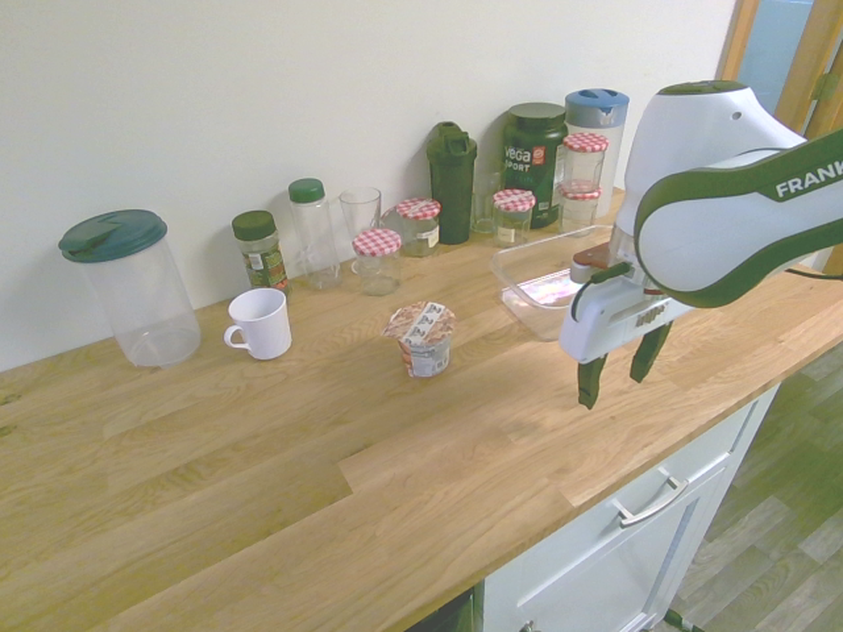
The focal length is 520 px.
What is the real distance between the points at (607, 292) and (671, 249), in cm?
13.7
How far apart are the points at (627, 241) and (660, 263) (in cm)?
12.6
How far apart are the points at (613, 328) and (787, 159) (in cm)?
24.3
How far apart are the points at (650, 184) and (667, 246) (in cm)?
11.5
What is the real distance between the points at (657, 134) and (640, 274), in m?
0.129
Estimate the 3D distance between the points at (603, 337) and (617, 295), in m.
0.049
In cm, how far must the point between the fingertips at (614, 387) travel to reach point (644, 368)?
4.4
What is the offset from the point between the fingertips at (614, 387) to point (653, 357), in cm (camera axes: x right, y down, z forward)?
4.4, -3.8, -1.0
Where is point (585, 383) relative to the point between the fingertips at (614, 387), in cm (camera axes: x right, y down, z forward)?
-4.7, -1.0, -3.8
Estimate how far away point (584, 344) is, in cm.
51.0
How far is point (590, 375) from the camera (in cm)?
57.8
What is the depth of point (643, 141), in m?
0.450
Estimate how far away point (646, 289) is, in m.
0.518
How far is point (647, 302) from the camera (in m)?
0.538
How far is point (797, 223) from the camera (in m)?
0.308
